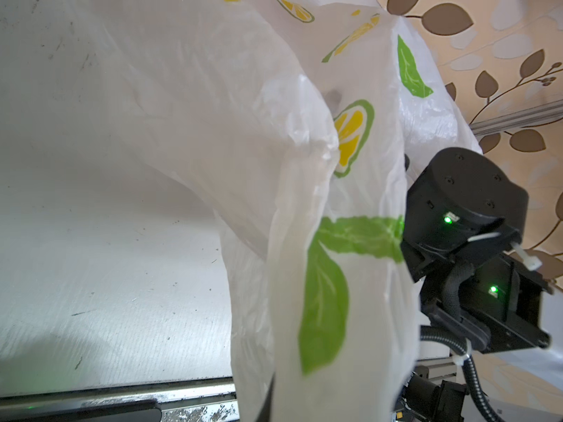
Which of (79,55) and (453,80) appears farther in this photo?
(453,80)

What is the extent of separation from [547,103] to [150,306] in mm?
1076

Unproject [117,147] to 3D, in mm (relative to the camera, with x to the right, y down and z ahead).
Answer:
(-158, -58, 244)

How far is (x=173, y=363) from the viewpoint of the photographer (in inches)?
10.34

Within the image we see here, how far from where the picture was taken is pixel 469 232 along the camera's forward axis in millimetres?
139

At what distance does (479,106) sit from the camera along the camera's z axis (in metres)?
0.71

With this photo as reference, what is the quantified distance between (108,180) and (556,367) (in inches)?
16.14

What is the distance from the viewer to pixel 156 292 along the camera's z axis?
256mm

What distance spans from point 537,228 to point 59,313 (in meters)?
1.00

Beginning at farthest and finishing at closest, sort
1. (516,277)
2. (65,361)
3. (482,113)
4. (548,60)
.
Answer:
(482,113) > (548,60) > (65,361) > (516,277)

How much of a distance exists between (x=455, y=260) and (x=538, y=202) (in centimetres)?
77.5

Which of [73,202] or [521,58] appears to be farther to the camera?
[521,58]

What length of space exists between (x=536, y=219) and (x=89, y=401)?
996 millimetres

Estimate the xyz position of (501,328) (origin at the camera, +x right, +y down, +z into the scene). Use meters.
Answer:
(0.167, 0.083, 0.164)

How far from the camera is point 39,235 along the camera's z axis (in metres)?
0.21

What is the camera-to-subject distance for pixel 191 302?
10.81 inches

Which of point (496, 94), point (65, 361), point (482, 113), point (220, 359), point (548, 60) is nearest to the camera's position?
point (65, 361)

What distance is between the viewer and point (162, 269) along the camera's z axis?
0.853ft

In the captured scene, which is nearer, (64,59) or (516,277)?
(516,277)

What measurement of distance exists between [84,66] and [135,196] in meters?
0.12

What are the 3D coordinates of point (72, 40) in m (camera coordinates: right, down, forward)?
(-0.187, -0.144, 0.230)

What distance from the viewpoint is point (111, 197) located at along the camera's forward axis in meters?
0.24

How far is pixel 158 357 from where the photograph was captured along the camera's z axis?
256 mm
